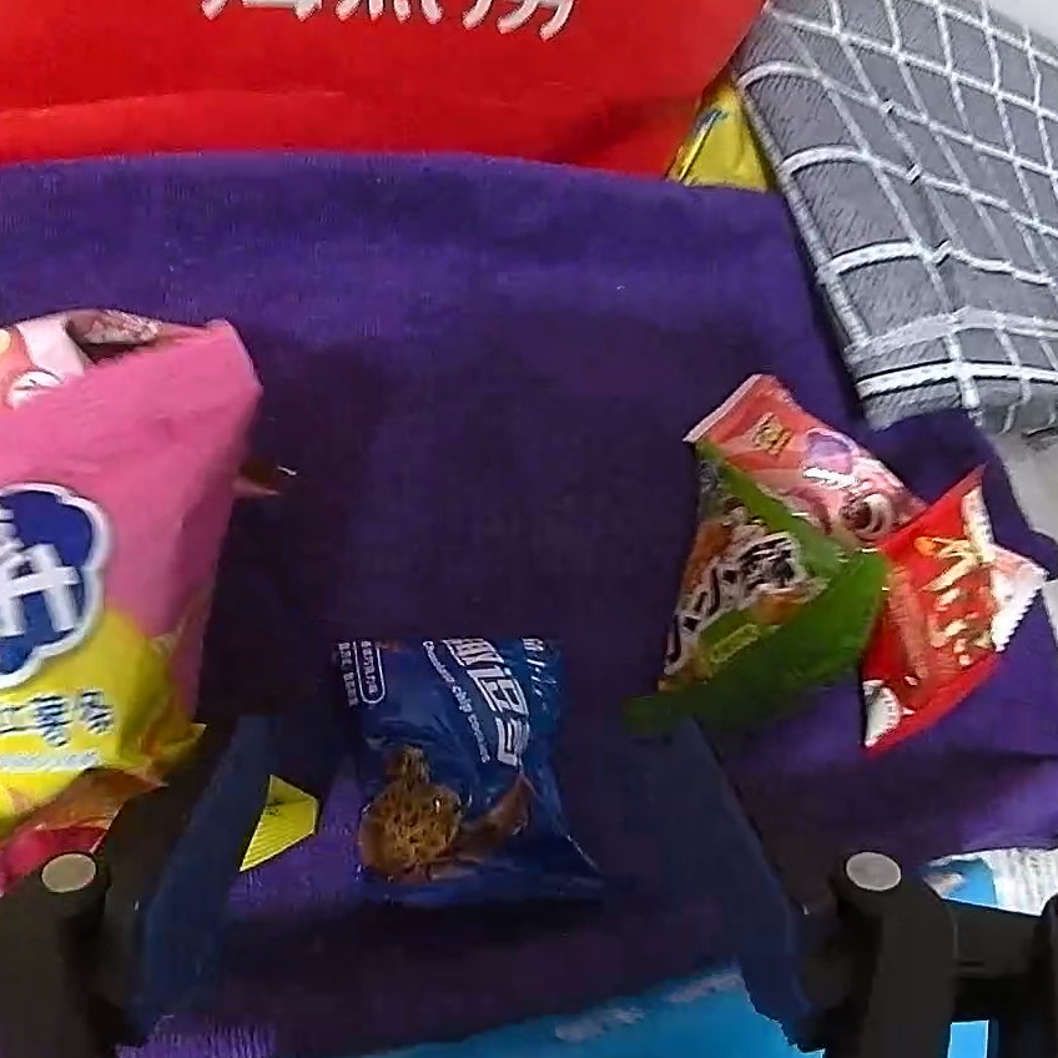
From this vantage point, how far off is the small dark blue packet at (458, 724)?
Approximately 15.3 centimeters
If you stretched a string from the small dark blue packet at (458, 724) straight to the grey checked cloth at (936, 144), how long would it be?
Approximately 30.8 centimeters
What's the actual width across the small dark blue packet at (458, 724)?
Approximately 3.9 centimeters
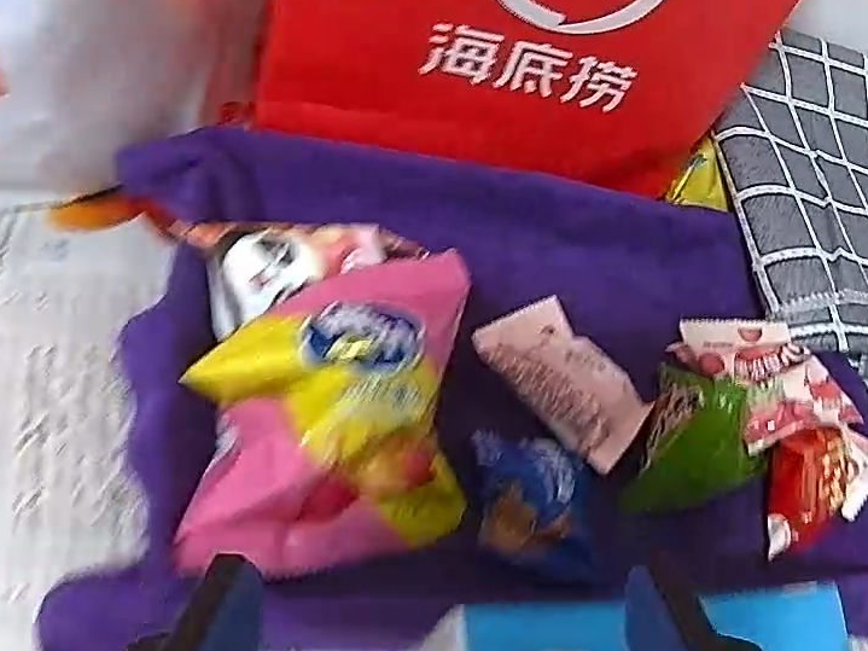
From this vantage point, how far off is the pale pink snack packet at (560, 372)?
Approximately 30.0 centimeters
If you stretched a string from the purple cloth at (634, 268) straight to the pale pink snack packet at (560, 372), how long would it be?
Approximately 10.8 centimeters
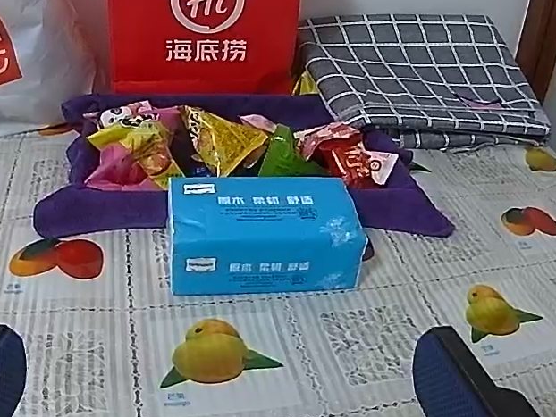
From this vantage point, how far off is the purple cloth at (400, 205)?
Approximately 50.9 centimeters
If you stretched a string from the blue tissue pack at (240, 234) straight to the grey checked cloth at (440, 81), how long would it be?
Approximately 45.1 centimeters
